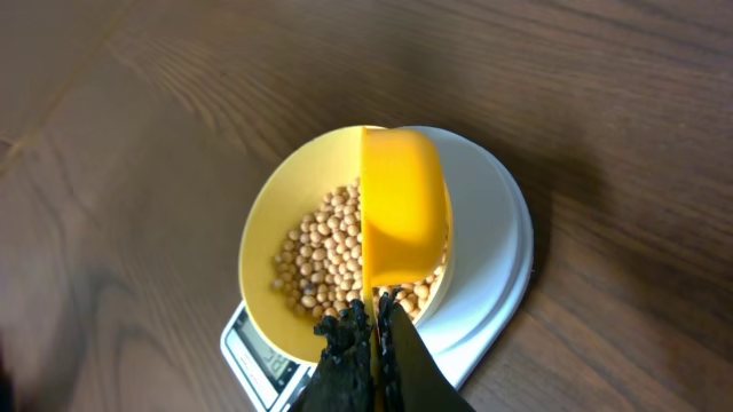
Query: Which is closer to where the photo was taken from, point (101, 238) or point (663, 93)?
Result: point (663, 93)
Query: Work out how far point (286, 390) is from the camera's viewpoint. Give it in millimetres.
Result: roughly 236 millimetres
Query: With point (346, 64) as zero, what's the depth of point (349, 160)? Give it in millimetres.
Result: roughly -134 millimetres
